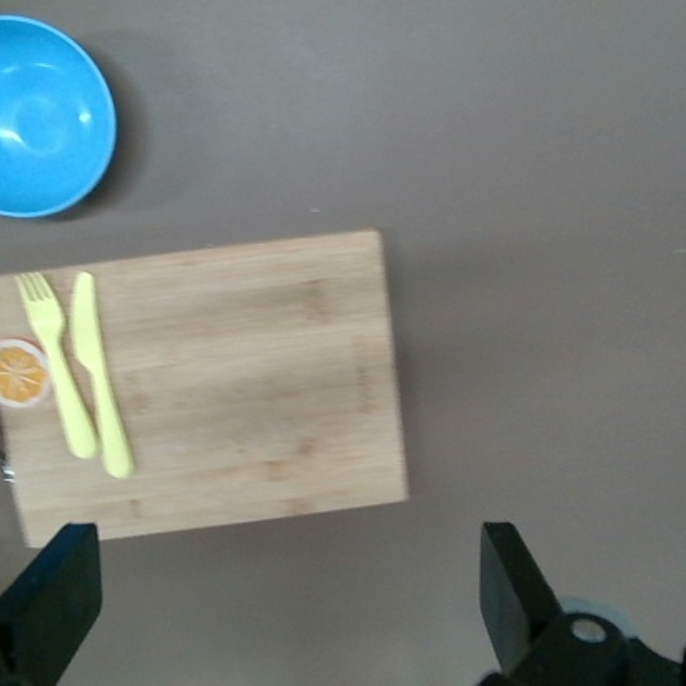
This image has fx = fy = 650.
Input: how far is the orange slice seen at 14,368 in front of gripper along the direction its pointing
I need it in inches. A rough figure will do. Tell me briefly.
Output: The orange slice seen at 14,368 is 14 inches ahead.
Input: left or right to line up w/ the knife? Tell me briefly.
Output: That's left.
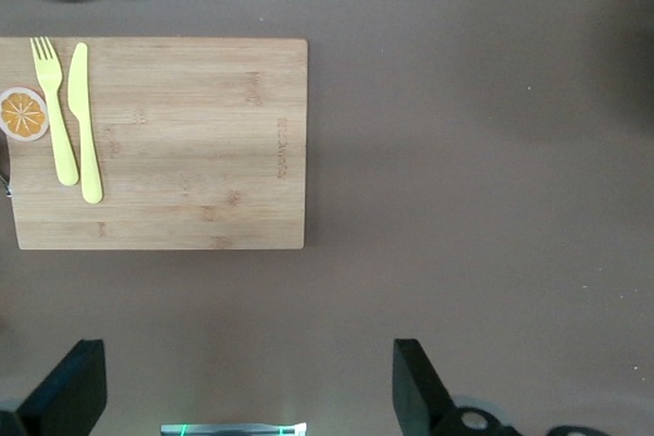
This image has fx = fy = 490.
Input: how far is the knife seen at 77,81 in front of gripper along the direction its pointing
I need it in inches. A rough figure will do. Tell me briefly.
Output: The knife is 14 inches ahead.
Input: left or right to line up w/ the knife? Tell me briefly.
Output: That's left.
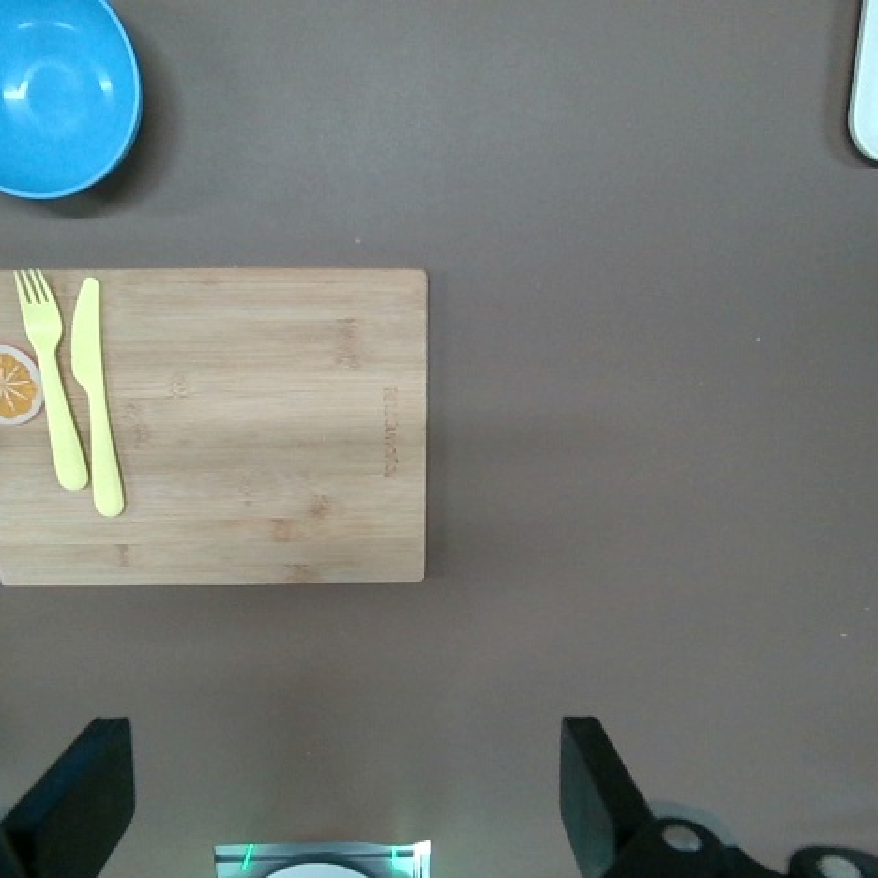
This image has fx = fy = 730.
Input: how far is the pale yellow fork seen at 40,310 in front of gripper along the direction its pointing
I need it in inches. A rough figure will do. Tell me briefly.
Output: The pale yellow fork is 14 inches ahead.
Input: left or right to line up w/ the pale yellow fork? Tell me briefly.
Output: That's left.
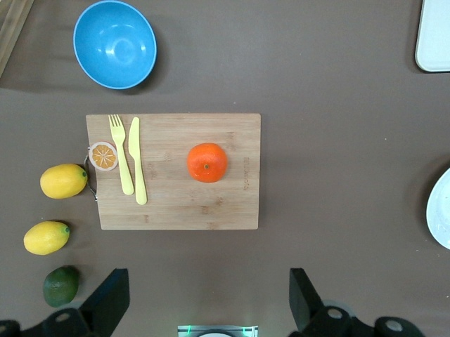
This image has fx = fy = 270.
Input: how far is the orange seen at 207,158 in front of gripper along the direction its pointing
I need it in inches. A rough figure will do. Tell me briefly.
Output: The orange seen at 207,158 is 13 inches ahead.
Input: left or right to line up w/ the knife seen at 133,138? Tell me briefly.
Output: That's left.
